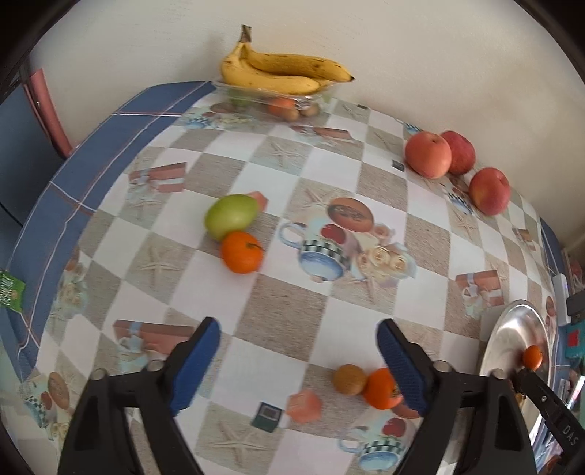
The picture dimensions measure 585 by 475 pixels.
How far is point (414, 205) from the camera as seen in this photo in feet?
0.79

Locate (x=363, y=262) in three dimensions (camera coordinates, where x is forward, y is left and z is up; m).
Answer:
(0.209, -0.064, -0.005)

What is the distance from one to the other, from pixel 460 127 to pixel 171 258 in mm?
516

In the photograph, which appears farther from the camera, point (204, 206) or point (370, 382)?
point (204, 206)

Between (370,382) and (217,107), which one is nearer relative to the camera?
(370,382)

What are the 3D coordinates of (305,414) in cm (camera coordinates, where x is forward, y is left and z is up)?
(14.8, -0.7, -12.6)

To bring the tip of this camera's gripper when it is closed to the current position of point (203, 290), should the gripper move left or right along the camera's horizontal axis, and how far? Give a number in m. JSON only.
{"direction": "left", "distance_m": 0.082}

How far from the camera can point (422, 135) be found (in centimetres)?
24.1

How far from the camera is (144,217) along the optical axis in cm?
20.7

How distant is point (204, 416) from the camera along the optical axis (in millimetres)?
139

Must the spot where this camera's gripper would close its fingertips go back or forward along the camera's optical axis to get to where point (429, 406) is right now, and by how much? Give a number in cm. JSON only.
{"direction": "back", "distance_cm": 7.7}

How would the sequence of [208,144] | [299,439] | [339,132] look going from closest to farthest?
1. [299,439]
2. [208,144]
3. [339,132]

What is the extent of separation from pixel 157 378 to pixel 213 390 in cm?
11.1

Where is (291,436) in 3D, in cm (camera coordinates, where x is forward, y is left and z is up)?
(13.8, 0.3, -14.4)

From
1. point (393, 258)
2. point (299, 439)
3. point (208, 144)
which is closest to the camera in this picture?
point (299, 439)

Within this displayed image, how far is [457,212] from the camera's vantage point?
0.816 feet

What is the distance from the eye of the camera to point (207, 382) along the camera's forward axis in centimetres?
15.2

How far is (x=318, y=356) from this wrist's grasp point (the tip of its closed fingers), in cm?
6.4

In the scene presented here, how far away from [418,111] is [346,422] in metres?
0.48

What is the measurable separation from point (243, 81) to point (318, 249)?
26.9cm

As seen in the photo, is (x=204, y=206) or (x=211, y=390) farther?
(x=204, y=206)

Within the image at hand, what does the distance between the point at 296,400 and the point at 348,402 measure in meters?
0.04

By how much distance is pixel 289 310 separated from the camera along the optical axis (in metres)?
0.18

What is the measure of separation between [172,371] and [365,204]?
0.754ft

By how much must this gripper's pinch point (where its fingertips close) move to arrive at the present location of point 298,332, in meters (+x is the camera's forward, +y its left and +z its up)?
(0.048, -0.002, -0.027)

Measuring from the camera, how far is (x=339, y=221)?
8.80 inches

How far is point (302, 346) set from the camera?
17.3 centimetres
